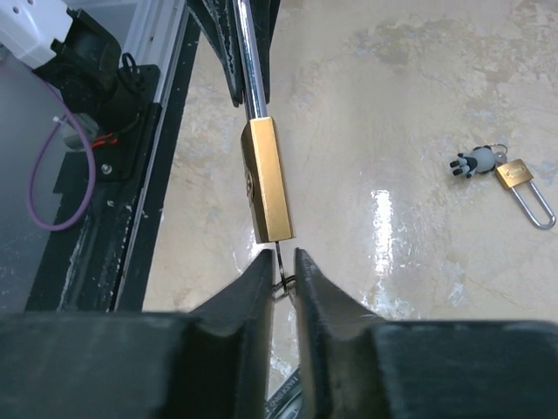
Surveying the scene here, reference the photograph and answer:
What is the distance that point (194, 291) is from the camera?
1.293 feet

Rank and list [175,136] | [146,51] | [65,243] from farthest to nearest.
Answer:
[146,51] → [175,136] → [65,243]

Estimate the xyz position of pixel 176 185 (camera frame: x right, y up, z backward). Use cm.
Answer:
(-14.4, 3.9, -45.1)

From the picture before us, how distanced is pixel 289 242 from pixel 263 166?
27.9cm

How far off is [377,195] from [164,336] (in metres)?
0.387

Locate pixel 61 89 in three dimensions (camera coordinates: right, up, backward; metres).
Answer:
(-0.258, 0.144, -0.390)

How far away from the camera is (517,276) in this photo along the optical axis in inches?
13.48

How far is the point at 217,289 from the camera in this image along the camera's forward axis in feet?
1.280

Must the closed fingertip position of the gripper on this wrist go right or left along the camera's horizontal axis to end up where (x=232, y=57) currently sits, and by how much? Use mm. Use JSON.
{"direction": "left", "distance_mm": 24}

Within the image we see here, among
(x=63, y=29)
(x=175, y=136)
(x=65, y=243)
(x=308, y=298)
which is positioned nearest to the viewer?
(x=308, y=298)

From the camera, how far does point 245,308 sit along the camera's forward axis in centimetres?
8.3

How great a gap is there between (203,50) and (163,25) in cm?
10.1

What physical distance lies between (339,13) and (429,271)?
405 millimetres

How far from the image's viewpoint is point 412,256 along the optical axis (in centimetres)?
36.7

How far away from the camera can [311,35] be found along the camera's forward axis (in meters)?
0.510

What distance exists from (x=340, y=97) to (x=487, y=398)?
1.534 ft

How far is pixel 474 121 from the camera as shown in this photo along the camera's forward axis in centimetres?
41.3

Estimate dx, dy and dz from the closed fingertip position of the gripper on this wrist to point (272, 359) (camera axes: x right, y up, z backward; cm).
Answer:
(-1.2, -13.1, -20.3)

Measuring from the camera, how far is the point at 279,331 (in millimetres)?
362

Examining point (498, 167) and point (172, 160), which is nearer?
point (498, 167)

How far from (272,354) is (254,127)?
29.0 cm

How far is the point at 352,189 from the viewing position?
40.8cm

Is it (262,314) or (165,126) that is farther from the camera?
(165,126)

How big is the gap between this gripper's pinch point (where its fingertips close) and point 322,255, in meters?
0.240

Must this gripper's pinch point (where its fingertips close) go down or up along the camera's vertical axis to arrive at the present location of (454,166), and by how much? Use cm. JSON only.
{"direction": "up", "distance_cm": 7.0}

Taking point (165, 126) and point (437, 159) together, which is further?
point (165, 126)

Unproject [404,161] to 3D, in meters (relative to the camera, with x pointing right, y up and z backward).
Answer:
(0.143, 0.064, -0.410)
